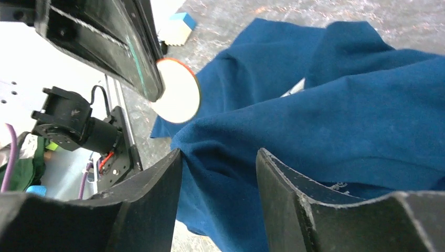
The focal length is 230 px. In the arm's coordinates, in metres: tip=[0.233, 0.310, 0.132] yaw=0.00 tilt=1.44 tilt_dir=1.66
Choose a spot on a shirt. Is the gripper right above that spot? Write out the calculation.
Shirt: pixel (341, 105)
Going straight down, the gripper lands at: (227, 158)
Gap right in the image ≈ 0.076 m
Gap up in the image ≈ 0.040 m
Image right, in the arm's axes = (cos(yaw), sin(yaw)) = (cos(0.00), sin(0.00)) = (1.000, 0.000)
Image up, in the arm's axes = (-sin(yaw), cos(yaw)) = (0.000, 1.000)
Move = gap right · image right + gap up · image up = 0.076 · (1.000, 0.000) + 0.040 · (0.000, 1.000) = (0.076, 0.040) m
Target = tip + move = (0.233, 0.310) + (0.076, 0.040) = (0.309, 0.350) m
Length of the move = √(0.076² + 0.040²) = 0.086 m
Lined up (within 0.02 m)? 0.086 ≥ 0.02, so no
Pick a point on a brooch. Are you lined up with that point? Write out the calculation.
Brooch: pixel (178, 90)
Going straight down, the gripper lands at: (227, 158)
Gap right in the image ≈ -0.010 m
Gap up in the image ≈ 0.033 m
Image right, in the arm's axes = (cos(yaw), sin(yaw)) = (cos(0.00), sin(0.00)) = (1.000, 0.000)
Image up, in the arm's axes = (-sin(yaw), cos(yaw)) = (0.000, 1.000)
Move = gap right · image right + gap up · image up = -0.010 · (1.000, 0.000) + 0.033 · (0.000, 1.000) = (-0.010, 0.033) m
Target = tip + move = (0.233, 0.310) + (-0.010, 0.033) = (0.223, 0.343) m
Length of the move = √((-0.010)² + 0.033²) = 0.034 m
Lined up (within 0.02 m)? 0.034 ≥ 0.02, so no
